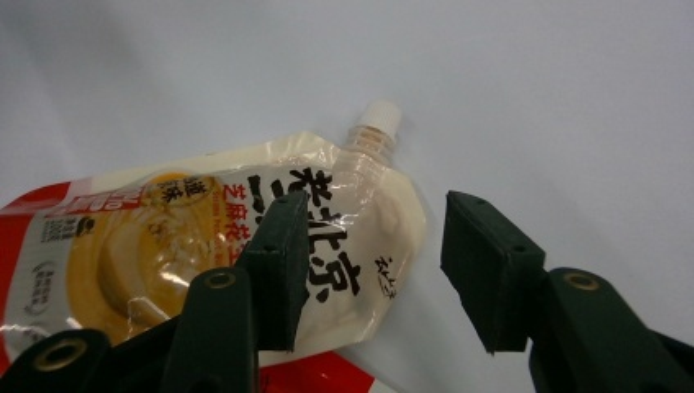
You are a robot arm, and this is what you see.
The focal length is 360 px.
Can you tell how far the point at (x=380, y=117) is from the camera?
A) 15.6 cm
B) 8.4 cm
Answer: A
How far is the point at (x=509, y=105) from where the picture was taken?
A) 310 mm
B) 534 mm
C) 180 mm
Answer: C
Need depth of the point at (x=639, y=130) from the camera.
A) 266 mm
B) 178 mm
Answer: B
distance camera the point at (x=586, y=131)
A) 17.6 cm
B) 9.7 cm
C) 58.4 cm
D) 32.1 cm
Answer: A
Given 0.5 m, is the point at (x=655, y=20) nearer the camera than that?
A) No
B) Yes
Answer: B
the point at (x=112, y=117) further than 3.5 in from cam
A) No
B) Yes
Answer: B
